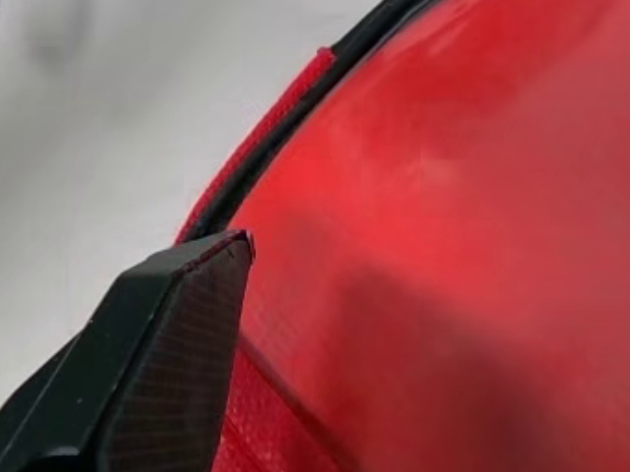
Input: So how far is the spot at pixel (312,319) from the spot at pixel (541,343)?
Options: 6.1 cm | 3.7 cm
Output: 3.7 cm
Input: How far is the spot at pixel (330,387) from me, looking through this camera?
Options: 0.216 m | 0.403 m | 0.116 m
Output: 0.116 m
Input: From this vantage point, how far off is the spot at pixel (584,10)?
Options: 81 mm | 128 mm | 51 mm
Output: 128 mm
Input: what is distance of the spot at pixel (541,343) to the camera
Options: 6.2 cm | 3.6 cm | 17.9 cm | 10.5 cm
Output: 10.5 cm
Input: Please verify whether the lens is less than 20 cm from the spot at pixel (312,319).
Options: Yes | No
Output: Yes
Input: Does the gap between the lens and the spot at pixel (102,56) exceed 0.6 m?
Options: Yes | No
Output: No
